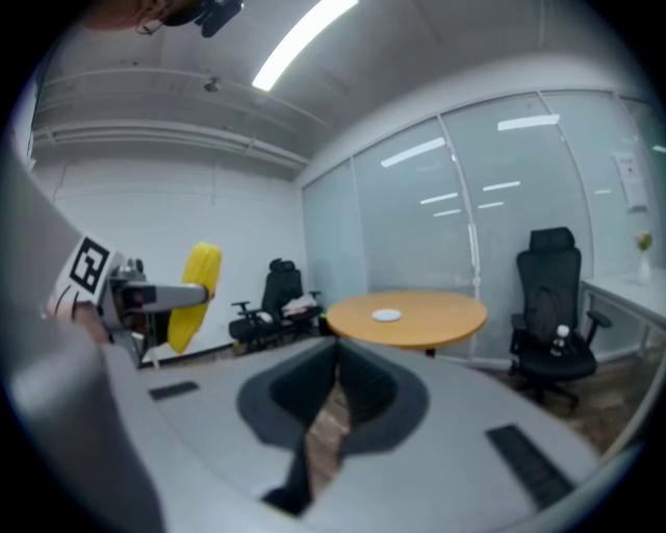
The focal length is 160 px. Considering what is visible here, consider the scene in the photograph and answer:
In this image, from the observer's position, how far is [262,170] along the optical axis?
7.593ft

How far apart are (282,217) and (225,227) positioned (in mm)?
910

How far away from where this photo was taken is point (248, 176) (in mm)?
2140

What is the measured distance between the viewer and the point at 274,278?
6.002 feet

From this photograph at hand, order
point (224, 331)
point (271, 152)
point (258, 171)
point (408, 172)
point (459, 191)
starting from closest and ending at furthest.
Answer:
point (459, 191) < point (408, 172) < point (224, 331) < point (271, 152) < point (258, 171)

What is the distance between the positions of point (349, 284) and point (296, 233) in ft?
4.27

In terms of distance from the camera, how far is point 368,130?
1557 millimetres

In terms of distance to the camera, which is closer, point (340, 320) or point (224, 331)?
point (340, 320)

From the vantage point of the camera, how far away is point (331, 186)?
204.8 centimetres

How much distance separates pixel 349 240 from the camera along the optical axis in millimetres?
1906

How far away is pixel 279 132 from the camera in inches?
93.12

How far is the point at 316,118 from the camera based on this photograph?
169.7 centimetres

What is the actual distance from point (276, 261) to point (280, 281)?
0.882ft

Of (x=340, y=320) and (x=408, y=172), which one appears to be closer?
(x=340, y=320)

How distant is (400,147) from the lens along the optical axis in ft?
4.40

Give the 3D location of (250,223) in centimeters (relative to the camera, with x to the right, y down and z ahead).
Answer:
(-124.6, -57.7, 210.2)

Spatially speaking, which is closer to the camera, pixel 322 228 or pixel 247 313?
pixel 247 313

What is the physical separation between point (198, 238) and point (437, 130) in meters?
2.92

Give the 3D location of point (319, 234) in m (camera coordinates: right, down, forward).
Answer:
(-0.224, -0.408, 2.260)

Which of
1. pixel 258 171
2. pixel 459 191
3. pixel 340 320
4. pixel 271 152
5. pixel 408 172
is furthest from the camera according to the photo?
pixel 258 171

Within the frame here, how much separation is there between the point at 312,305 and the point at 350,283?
24.31 inches

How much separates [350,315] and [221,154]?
2.92m

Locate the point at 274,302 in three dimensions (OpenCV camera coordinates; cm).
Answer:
(-66.4, 43.2, 161.5)
